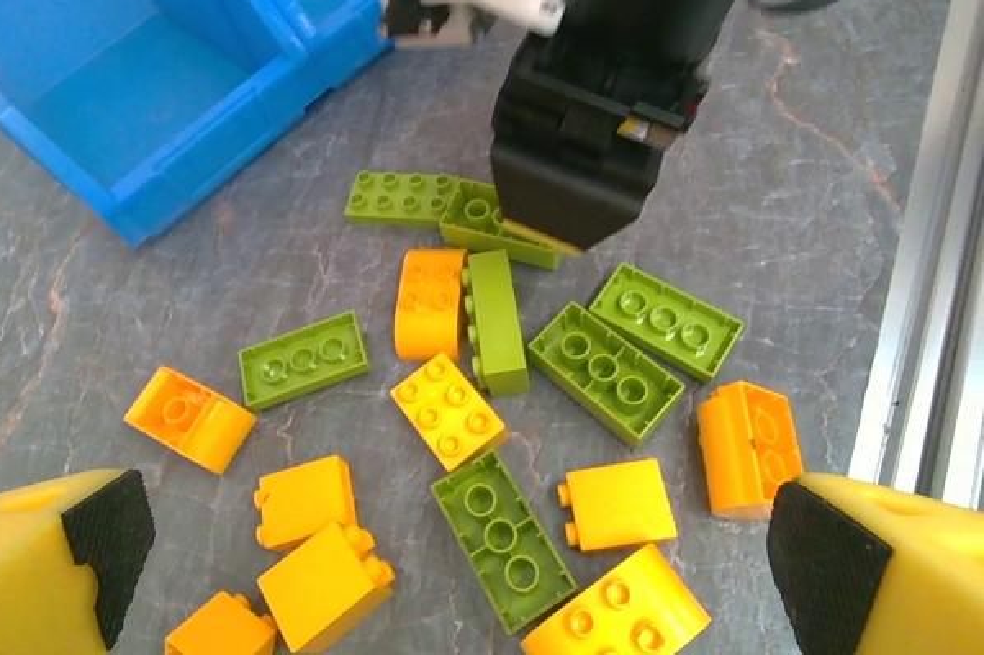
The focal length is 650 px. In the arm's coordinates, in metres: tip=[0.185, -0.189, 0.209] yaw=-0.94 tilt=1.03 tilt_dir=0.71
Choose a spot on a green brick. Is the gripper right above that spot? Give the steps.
Green brick: pixel (516, 564)
Spot straight below the gripper: (535, 608)
Gap right in the image ≈ -0.007 m
Gap up in the image ≈ 0.016 m
Image right, in the arm's axes = (cos(yaw), sin(yaw)) = (cos(-0.94), sin(-0.94)) = (0.590, -0.808)
Image up, in the arm's axes = (-sin(yaw), cos(yaw)) = (0.808, 0.590)
Move = gap right × image right + gap up × image up = -0.007 × (0.590, -0.808) + 0.016 × (0.808, 0.590) = (0.009, 0.015) m
Goal = tip + move = (0.185, -0.189) + (0.009, 0.015) = (0.194, -0.174) m
Distance to move = √(0.009² + 0.015²) = 0.017 m
Lined up (within 0.02 m)? 0.017 < 0.02, so yes
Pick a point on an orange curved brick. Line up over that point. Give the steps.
Orange curved brick: pixel (429, 315)
Spot straight below the gripper: (535, 608)
Gap right in the image ≈ -0.043 m
Gap up in the image ≈ 0.129 m
Image right, in the arm's axes = (cos(yaw), sin(yaw)) = (cos(-0.94), sin(-0.94)) = (0.590, -0.808)
Image up, in the arm's axes = (-sin(yaw), cos(yaw)) = (0.808, 0.590)
Move = gap right × image right + gap up × image up = -0.043 × (0.590, -0.808) + 0.129 × (0.808, 0.590) = (0.079, 0.111) m
Goal = tip + move = (0.185, -0.189) + (0.079, 0.111) = (0.264, -0.078) m
Distance to move = √(0.079² + 0.111²) = 0.136 m
Lined up before moving (within 0.02 m)? 0.136 ≥ 0.02, so no
